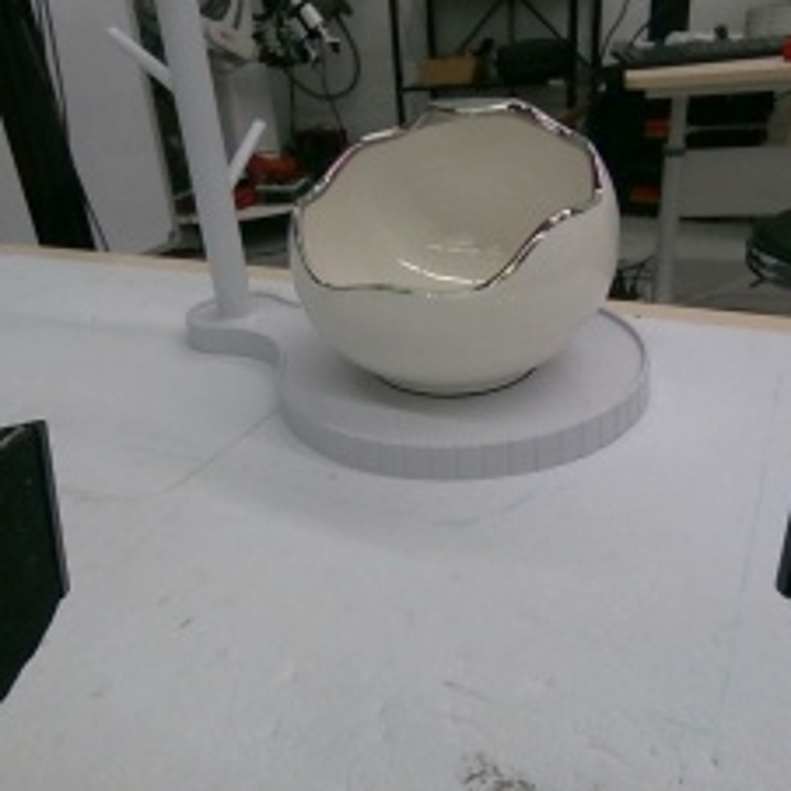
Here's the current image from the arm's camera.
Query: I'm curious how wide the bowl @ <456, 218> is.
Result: 4.9in
